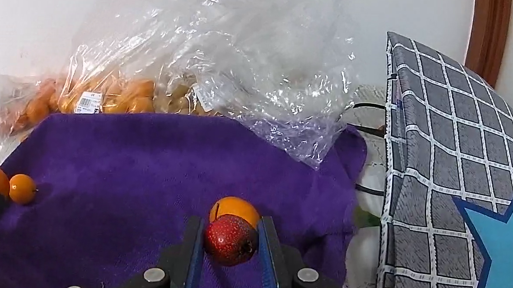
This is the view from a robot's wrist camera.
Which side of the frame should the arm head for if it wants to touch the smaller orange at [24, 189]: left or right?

left

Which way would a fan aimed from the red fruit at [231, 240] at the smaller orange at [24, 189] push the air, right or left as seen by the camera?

left

